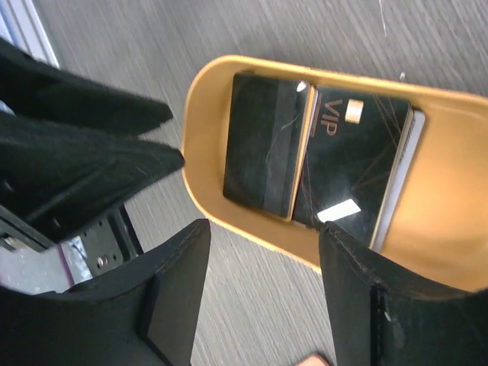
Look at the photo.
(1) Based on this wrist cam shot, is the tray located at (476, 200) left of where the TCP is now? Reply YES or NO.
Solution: NO
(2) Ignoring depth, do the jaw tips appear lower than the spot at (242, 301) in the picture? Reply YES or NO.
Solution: NO
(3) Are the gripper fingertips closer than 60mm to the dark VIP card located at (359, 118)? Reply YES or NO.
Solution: NO
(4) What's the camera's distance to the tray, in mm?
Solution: Around 166mm
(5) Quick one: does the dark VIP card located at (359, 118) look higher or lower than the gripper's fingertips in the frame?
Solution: Higher
